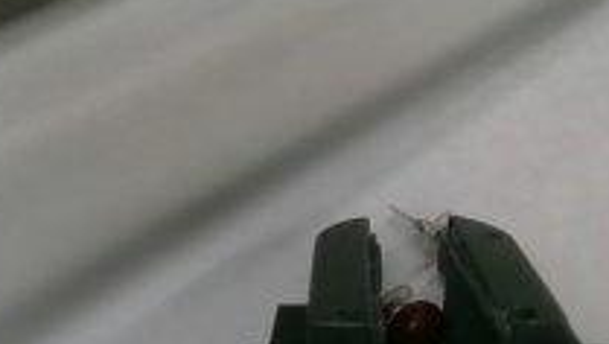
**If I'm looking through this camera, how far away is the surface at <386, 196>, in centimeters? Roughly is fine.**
12 cm

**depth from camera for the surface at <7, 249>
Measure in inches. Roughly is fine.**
5 in

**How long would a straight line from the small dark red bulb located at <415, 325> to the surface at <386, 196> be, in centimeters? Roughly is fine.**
4 cm

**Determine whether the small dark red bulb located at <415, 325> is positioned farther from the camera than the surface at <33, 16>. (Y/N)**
N

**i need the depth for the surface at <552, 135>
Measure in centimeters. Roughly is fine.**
13 cm

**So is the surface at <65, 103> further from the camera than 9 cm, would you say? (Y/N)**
Y

